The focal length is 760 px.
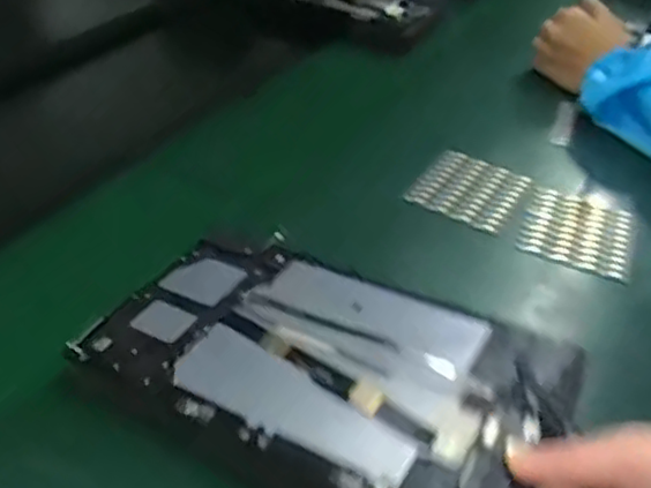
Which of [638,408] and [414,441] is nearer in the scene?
[414,441]

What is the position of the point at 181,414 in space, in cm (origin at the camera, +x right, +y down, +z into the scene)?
(-7.1, 8.4, 37.4)

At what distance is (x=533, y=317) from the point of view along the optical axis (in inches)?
20.96

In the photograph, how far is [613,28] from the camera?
786 millimetres

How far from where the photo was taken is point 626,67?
73.1 centimetres

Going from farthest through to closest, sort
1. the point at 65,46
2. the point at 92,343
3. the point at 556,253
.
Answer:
the point at 65,46 → the point at 556,253 → the point at 92,343

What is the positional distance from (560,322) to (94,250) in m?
0.389

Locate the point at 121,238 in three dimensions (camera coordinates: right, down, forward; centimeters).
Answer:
(-17.7, -0.5, 65.5)

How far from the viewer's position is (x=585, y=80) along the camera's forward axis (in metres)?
0.779

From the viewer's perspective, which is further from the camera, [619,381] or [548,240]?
[548,240]

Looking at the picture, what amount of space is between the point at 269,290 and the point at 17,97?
128.1 centimetres

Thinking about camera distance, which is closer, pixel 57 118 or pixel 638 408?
pixel 638 408

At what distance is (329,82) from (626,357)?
0.582 meters

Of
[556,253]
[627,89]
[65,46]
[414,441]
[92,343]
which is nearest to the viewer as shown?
[414,441]

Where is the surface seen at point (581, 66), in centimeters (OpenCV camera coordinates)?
(26.4, -18.4, 79.2)

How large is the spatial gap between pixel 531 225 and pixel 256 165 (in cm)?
53.5

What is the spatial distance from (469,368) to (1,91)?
1.392 m

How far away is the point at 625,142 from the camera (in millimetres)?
724

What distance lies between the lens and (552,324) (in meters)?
0.521

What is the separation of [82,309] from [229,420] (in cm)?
31.8

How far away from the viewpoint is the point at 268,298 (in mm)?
450

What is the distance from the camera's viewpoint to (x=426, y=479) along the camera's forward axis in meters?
0.344

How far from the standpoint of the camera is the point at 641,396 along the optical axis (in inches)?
19.26
